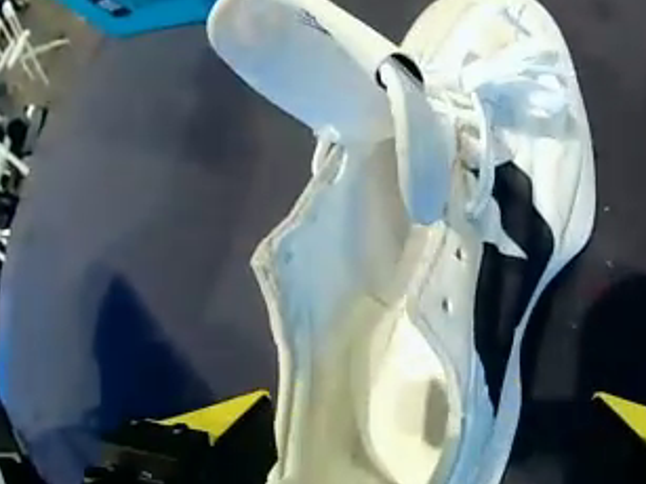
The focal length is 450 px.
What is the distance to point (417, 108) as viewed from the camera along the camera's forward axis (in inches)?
3.37

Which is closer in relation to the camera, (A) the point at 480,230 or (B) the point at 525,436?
(A) the point at 480,230

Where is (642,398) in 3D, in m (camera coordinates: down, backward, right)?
(0.076, -0.158, 0.145)

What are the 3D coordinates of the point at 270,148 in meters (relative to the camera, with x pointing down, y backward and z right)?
(-0.066, -0.314, -0.039)

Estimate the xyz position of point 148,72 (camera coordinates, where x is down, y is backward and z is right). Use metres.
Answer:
(-0.187, -0.455, -0.209)

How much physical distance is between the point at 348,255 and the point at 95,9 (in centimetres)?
51.3

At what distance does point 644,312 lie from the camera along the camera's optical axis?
165 millimetres

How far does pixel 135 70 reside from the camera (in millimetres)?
477

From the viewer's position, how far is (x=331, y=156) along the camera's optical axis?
0.15 metres

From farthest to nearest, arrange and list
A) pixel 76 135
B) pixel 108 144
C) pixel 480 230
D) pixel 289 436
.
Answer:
pixel 76 135, pixel 108 144, pixel 289 436, pixel 480 230

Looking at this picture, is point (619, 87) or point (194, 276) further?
point (194, 276)

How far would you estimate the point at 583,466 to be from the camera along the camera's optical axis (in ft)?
0.55

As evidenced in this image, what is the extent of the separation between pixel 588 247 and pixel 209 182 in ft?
0.90

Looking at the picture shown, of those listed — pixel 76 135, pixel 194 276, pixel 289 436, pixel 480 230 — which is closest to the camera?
pixel 480 230

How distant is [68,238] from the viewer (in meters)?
0.50

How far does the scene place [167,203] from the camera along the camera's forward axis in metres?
0.37

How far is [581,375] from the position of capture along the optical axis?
17.7 centimetres

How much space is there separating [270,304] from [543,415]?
0.465ft

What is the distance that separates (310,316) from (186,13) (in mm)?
383

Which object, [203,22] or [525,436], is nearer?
[525,436]

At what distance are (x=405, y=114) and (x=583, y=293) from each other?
15.7 cm

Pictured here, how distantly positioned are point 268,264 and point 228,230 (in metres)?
0.19

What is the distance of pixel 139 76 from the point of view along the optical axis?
465 mm
